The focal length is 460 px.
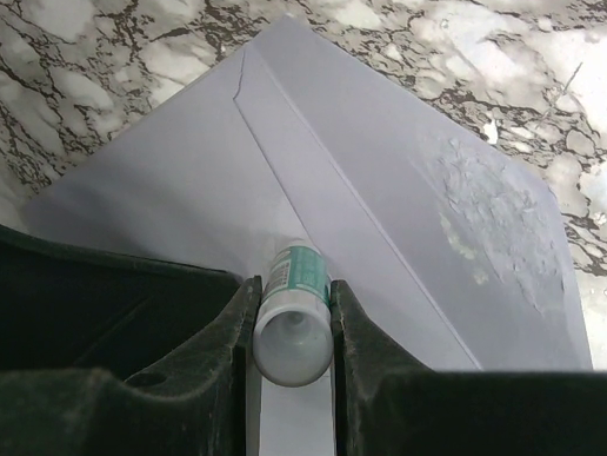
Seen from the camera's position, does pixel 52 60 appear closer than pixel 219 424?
No

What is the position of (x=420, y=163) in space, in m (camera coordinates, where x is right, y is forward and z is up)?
(0.046, 0.178, 0.025)

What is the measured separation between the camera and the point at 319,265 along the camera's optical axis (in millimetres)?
148

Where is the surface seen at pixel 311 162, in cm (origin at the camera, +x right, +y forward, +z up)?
(0.3, 18.0, 2.6)

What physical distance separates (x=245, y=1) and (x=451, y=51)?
8.2 cm

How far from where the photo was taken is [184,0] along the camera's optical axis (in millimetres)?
180

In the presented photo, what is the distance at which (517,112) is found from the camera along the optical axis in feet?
0.582

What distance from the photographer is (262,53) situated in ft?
0.590

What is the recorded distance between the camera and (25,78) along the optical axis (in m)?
0.183

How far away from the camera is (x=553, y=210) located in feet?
0.583

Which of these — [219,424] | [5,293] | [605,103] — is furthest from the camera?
[605,103]

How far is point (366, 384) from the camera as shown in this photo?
0.067 metres

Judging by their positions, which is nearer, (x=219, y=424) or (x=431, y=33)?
(x=219, y=424)

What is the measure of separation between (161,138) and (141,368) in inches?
3.42

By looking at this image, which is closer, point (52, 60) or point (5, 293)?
point (5, 293)

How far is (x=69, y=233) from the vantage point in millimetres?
184

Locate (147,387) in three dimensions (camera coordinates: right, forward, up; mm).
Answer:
(-23, 69, -24)

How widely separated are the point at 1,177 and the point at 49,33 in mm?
59

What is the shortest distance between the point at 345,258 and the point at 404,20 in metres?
0.095

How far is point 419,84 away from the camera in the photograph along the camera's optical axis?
0.178 metres

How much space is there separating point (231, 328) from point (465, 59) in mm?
140

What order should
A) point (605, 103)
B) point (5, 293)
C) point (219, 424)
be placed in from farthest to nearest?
point (605, 103)
point (5, 293)
point (219, 424)

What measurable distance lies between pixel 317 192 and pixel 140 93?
0.079 meters
